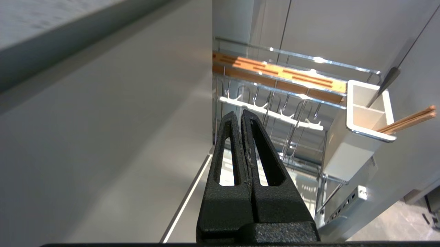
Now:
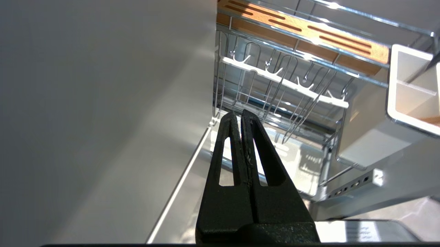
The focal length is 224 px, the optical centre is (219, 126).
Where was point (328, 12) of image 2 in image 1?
[300, 61]
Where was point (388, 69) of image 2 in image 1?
[346, 97]
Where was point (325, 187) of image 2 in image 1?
[323, 215]
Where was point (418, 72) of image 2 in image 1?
[372, 99]
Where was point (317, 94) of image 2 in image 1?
[297, 121]
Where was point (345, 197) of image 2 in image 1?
[340, 218]
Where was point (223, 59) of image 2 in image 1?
[220, 98]
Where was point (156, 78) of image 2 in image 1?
[173, 95]
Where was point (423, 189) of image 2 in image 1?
[394, 192]
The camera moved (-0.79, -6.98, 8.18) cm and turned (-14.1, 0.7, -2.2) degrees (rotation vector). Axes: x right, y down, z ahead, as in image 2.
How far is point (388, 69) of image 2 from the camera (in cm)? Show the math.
In image 1: (346, 97)
Lens distortion: small
Corrected for the turn = (346, 97) rotated by (14.1, -0.7, 2.2) degrees = (352, 44)
Disparity in x = 352 - 388 = -36 px
Pixels from centre = 352 - 219 = 133 px
Depth = (focal length * move right - pixels from centre * move ahead) / disparity = (224 * (-0.79) - 133 * 8.18) / (-36) = (-176.96 - 1087.94) / (-36) = -1264.9 / (-36) = 35.1 cm
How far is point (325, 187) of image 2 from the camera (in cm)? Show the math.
In image 1: (323, 215)
Lens distortion: small
Corrected for the turn = (323, 215) rotated by (14.1, -0.7, 2.2) degrees = (311, 159)
Disparity in y = 159 - 187 = -28 px
Pixels from centre = 159 - 126 = 33 px
Depth = (focal length * move down - pixels from centre * move ahead) / disparity = (224 * (-6.98) - 33 * 8.18) / (-28) = (-1563.52 - 269.94) / (-28) = -1833.46 / (-28) = 65.5 cm
